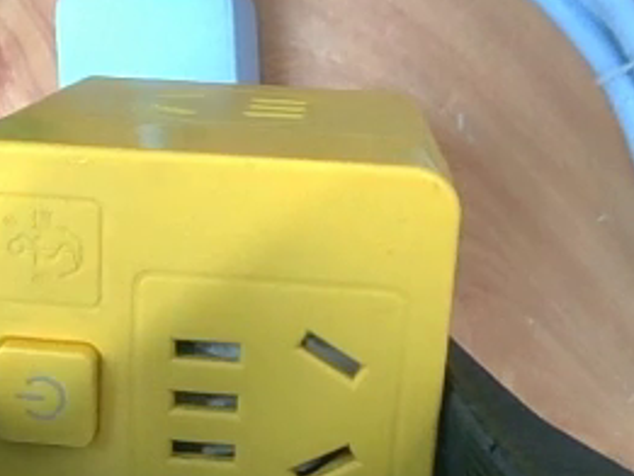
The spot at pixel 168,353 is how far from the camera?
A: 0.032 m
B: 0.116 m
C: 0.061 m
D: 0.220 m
B
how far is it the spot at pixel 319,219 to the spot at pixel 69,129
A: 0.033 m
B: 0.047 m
A
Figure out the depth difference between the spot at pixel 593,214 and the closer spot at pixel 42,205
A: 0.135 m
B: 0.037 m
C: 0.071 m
A
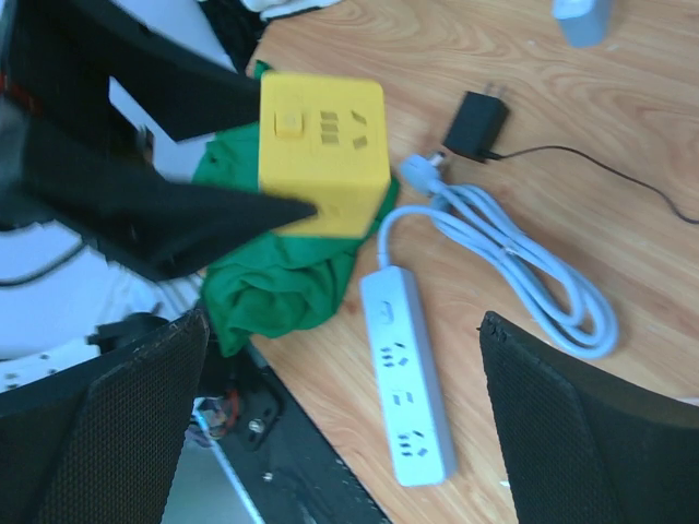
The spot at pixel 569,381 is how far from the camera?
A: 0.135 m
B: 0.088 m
B
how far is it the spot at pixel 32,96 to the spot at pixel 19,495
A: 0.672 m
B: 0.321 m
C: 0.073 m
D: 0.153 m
D
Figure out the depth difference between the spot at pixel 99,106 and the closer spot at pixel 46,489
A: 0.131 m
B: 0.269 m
A
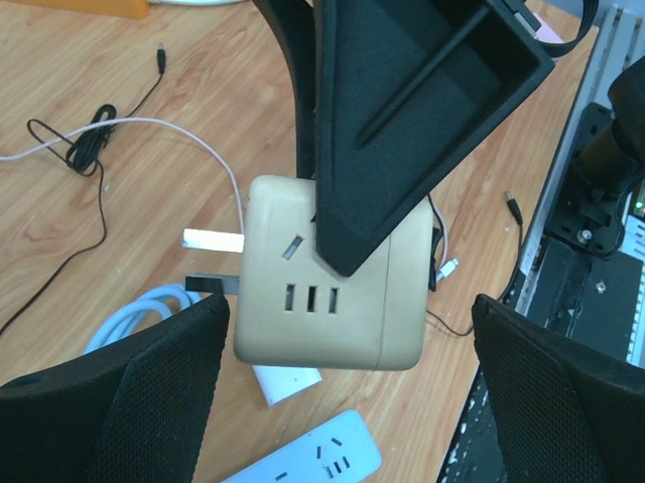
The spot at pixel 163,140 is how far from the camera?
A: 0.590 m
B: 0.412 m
B
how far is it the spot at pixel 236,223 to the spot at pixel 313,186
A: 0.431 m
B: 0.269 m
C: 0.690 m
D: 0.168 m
B
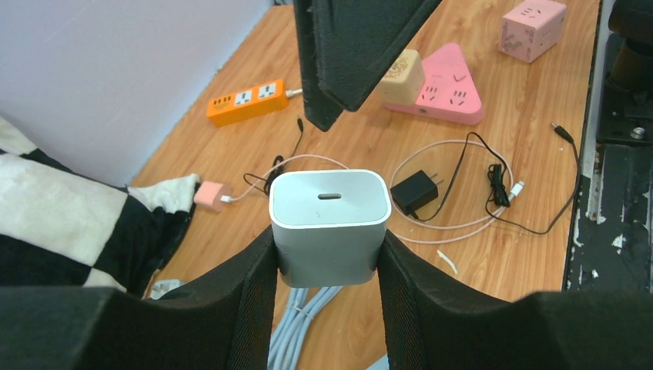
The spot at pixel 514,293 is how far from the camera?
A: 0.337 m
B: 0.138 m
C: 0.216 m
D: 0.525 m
A
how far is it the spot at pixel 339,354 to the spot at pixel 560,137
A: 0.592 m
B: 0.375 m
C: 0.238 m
B
